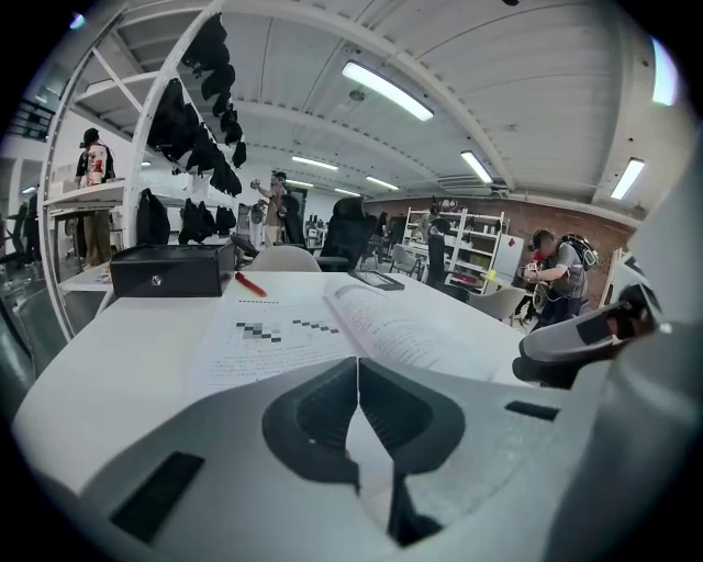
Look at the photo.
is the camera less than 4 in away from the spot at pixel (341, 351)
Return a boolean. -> false
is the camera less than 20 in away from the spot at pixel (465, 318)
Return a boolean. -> true
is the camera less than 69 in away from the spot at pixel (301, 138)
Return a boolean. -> false
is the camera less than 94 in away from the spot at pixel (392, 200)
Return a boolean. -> false
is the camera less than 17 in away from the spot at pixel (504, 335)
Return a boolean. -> true
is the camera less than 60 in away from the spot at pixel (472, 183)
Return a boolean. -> false
